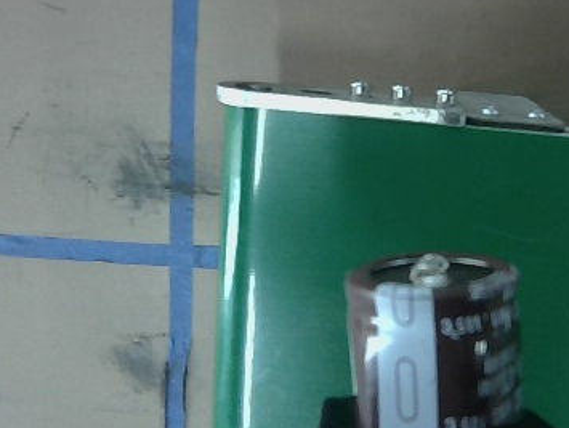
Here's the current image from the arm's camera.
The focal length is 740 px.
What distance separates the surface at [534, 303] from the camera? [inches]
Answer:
about 9.9 inches
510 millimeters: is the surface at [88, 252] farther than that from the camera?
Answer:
no
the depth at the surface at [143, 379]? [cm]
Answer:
about 35.6 centimeters
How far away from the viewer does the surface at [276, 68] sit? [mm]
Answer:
about 310 millimeters
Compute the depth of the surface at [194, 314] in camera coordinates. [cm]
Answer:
about 34.4 centimeters
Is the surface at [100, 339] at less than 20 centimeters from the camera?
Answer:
no
